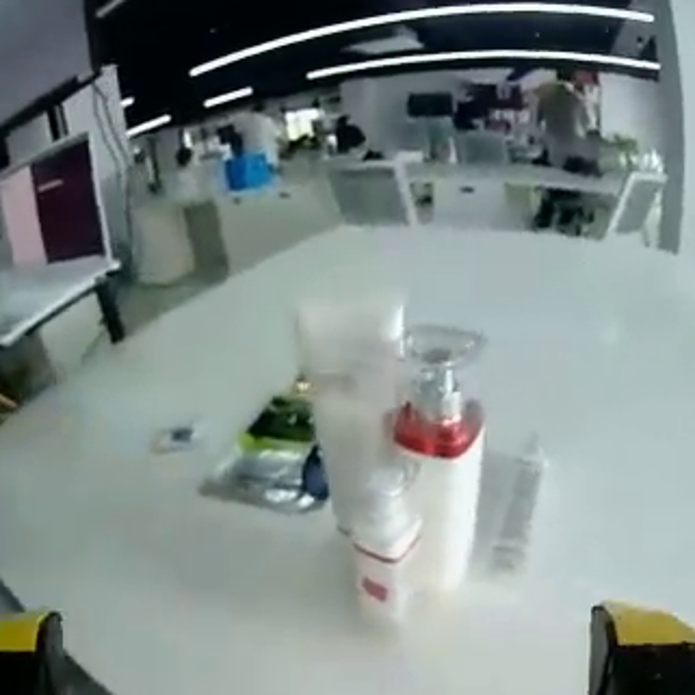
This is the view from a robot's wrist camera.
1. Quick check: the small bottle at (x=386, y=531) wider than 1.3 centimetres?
yes
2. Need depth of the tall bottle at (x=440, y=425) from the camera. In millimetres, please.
204 millimetres
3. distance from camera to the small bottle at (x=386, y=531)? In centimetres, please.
20.1 centimetres
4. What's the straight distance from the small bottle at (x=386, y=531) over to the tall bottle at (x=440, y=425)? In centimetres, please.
5.4 centimetres
